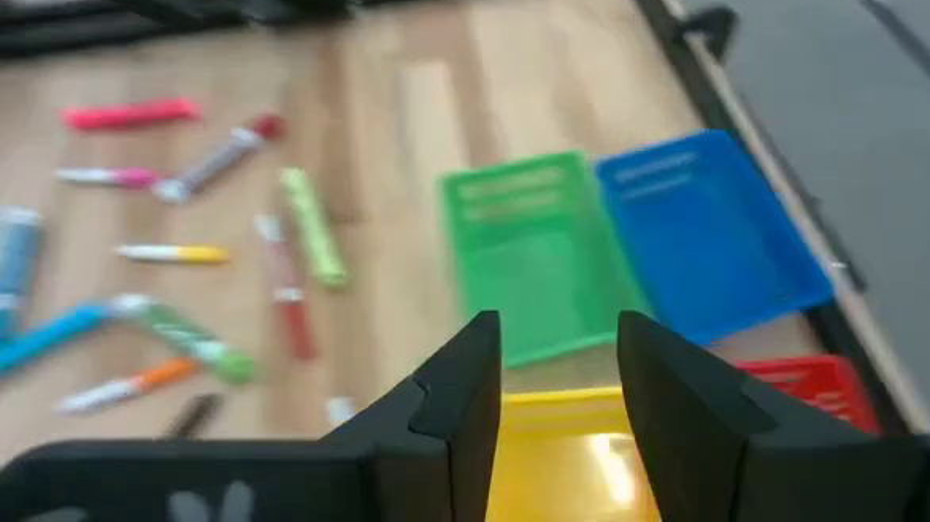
If the gripper ignored the item closer to the image's bottom edge, which of the orange marker at <118, 389> or the yellow cap at <192, 253> would it pick? Answer: The yellow cap
Would the right arm have the shorter reach to the orange marker at <118, 389>, if arms stood at the photo's left and right edges? Answer: No
With the camera held level facing south, which way from centre lies the yellow cap at <192, 253>, west or east? Answer: East
If the picture were flipped upside down, would the yellow cap at <192, 253> be above the orange marker at <118, 389>? Answer: No
Swiping the blue marker at <86, 316> toward the gripper: right or left, from the camera's view? Answer: Right
If a hook dragged the orange marker at <118, 389> horizontally until it lined up with the picture's centre, would it move right or left? Answer: Right
